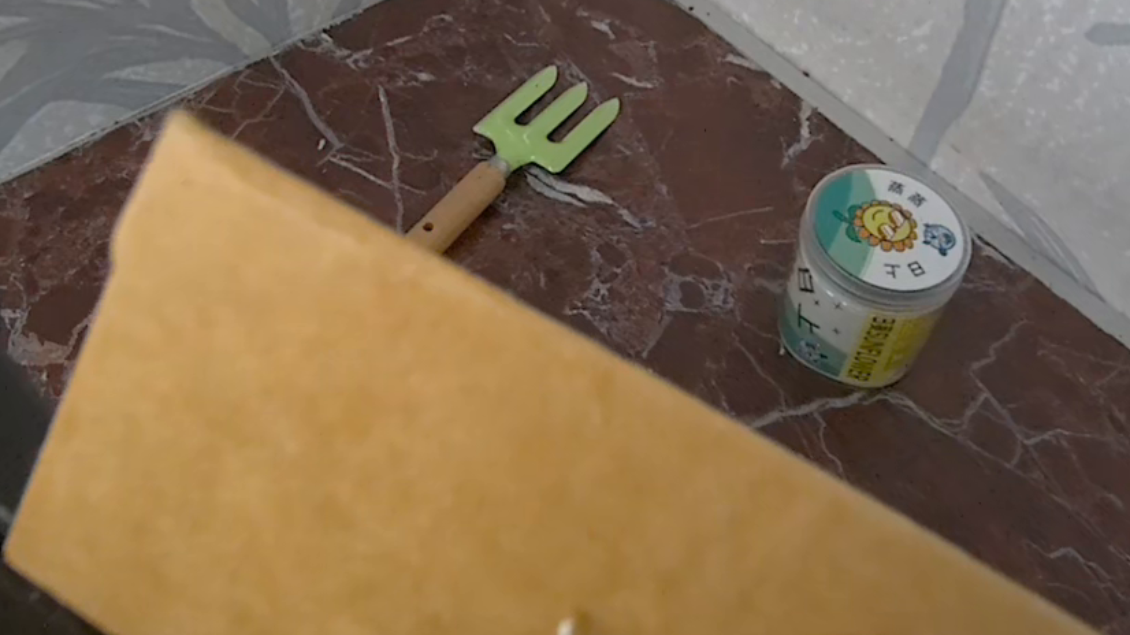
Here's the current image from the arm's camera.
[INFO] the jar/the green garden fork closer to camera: the jar
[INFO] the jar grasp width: 7 centimeters
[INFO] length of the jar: 11 centimeters
